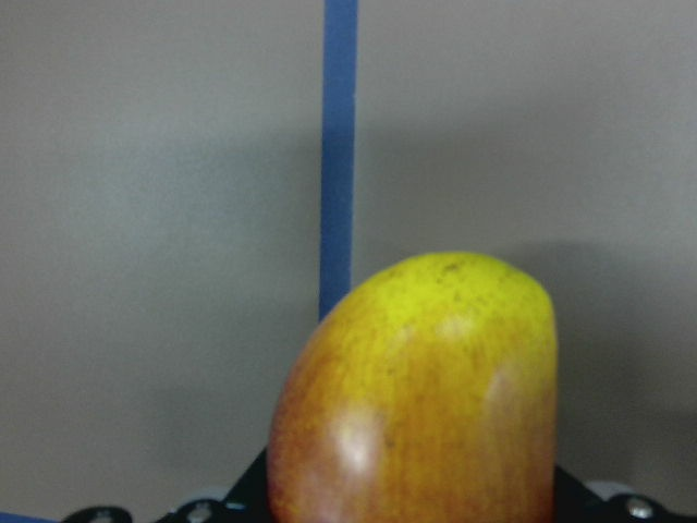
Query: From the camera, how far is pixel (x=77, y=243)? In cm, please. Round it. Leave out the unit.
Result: 19
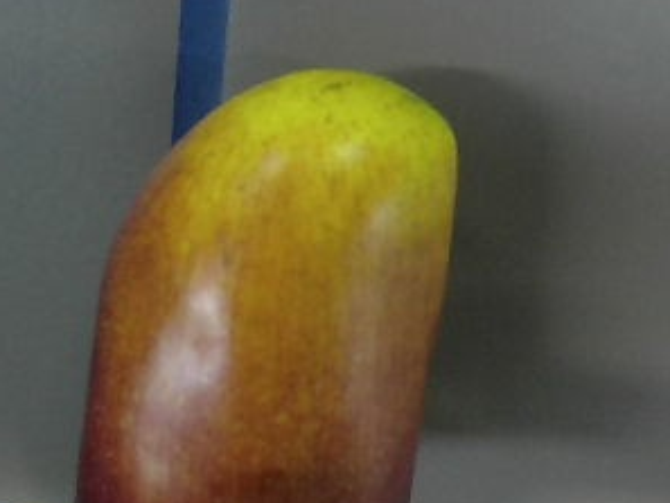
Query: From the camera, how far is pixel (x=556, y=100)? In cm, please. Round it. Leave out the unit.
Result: 21
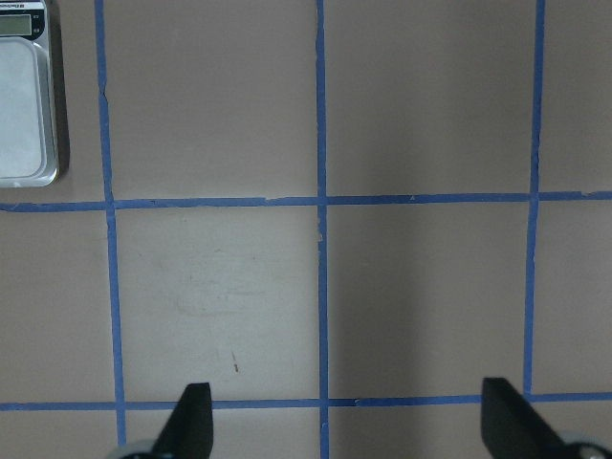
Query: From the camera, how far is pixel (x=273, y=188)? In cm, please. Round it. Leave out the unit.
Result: 50
